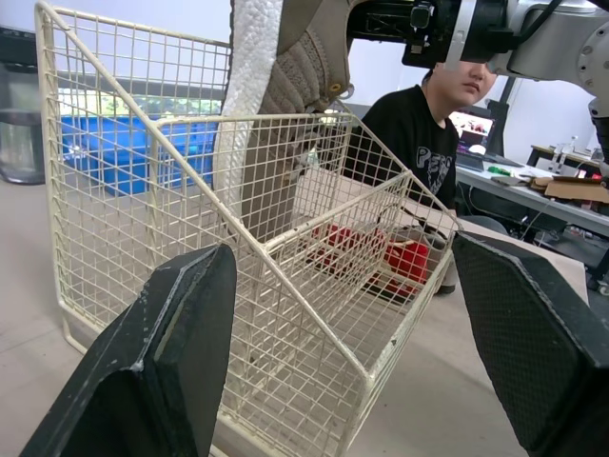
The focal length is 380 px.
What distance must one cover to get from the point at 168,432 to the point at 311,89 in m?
0.25

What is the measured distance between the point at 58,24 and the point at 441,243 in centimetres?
39.5

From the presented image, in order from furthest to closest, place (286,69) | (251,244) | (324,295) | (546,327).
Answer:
1. (324,295)
2. (286,69)
3. (251,244)
4. (546,327)

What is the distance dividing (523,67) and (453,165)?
83.6cm

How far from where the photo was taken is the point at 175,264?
0.08m

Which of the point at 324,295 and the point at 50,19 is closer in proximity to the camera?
the point at 50,19

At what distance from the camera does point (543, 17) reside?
25.4cm

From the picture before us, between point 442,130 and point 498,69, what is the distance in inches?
30.56

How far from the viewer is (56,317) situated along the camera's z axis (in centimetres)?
26.9

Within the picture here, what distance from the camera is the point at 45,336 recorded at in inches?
9.96

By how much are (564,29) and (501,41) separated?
40 millimetres

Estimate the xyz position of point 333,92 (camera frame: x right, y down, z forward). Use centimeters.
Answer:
(1.9, -10.1, 28.3)

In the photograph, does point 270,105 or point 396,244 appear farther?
point 396,244

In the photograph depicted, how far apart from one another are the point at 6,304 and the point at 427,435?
0.31 meters

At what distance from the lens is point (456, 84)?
3.066 ft

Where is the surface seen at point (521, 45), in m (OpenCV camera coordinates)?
(0.155, -0.132, 0.272)

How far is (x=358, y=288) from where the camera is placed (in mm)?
409

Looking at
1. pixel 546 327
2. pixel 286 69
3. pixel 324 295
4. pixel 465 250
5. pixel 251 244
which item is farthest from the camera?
pixel 324 295

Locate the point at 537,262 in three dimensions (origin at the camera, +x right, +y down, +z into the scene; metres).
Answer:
(0.045, 0.007, 0.073)

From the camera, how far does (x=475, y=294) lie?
8.8cm

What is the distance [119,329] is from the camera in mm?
61

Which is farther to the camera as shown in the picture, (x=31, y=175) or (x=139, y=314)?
(x=31, y=175)

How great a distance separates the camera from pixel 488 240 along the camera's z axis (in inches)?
3.48
